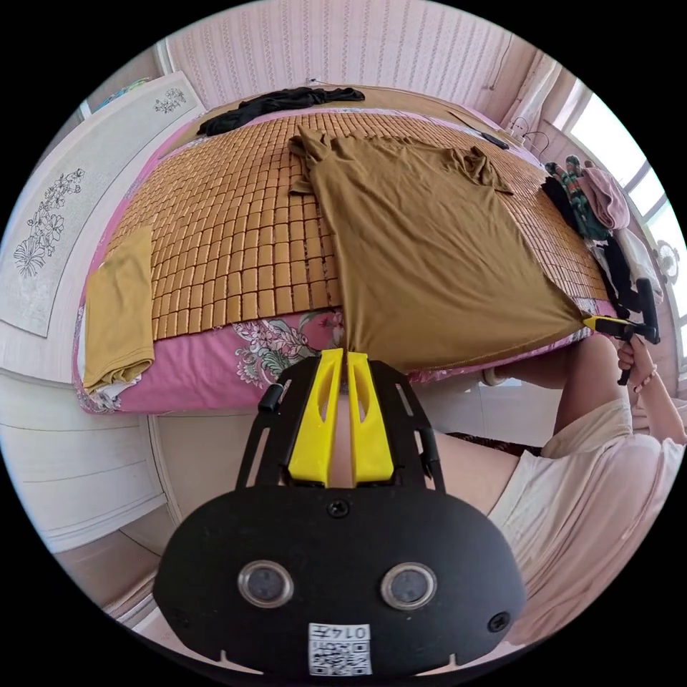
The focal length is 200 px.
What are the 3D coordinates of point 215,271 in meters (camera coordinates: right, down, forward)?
(-0.251, -0.152, 0.319)

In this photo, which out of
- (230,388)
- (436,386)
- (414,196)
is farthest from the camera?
(436,386)

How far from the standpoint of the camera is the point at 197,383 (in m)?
0.296

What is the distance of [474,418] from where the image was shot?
3.035 ft

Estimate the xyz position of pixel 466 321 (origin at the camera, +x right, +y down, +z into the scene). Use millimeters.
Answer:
(215, -53, 324)

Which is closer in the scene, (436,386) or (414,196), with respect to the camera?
(414,196)

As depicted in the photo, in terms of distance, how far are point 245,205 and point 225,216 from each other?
5.1 centimetres

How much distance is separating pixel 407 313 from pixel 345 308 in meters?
0.102

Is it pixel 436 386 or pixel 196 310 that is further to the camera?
pixel 436 386

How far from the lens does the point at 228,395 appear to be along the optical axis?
0.306 metres

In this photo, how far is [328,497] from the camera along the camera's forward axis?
0.049 metres

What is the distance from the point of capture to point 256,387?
0.304 m

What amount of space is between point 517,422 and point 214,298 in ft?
4.977

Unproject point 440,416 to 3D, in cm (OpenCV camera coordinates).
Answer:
(47.1, 32.9, 92.5)

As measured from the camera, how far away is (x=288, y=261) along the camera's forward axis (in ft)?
1.070

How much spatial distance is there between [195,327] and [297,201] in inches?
12.83

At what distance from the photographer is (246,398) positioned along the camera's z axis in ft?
1.024

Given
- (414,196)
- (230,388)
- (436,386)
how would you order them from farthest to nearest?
(436,386) > (414,196) > (230,388)

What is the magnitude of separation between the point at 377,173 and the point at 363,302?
0.380m

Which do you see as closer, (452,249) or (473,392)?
(452,249)

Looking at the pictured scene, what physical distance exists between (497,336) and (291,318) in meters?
0.375

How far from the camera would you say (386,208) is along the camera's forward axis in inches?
14.10

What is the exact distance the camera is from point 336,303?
0.311 meters
